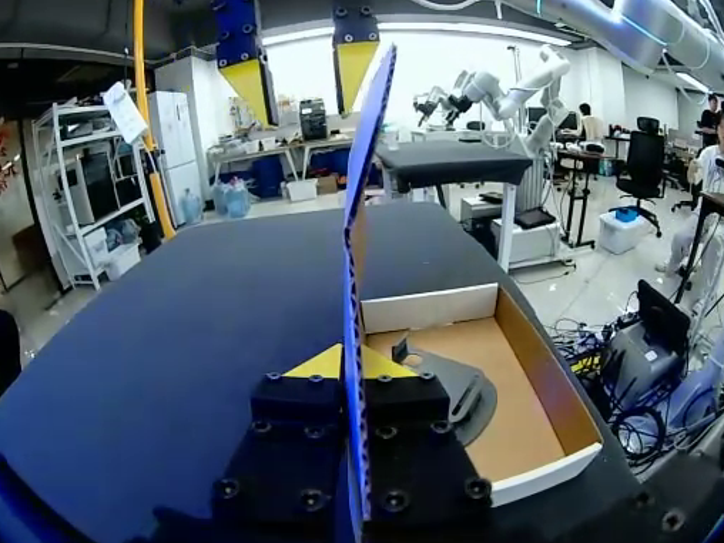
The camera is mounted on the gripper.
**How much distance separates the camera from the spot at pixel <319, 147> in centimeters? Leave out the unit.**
419

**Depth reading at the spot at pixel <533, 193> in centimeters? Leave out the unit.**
174

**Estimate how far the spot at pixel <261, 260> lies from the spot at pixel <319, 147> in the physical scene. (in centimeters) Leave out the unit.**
417

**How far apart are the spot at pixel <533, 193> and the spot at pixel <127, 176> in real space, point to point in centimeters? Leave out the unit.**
409

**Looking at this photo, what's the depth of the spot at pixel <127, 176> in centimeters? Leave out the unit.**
264

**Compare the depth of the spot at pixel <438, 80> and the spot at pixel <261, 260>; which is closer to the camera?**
spot at pixel <261, 260>

